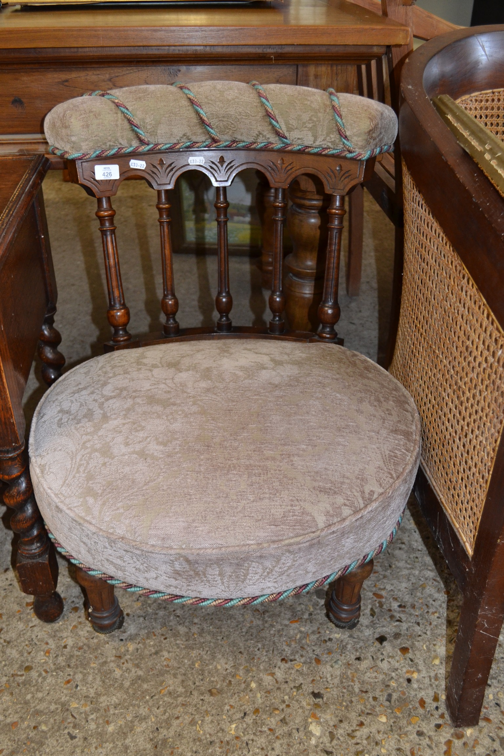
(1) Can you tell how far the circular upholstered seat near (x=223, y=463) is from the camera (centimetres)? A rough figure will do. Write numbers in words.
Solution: one hundred twenty-nine centimetres
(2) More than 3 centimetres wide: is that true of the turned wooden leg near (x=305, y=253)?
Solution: yes
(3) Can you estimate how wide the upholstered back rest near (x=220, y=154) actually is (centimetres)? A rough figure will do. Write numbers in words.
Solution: forty-seven centimetres
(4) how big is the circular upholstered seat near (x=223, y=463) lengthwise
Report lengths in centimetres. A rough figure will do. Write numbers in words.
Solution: fifty centimetres
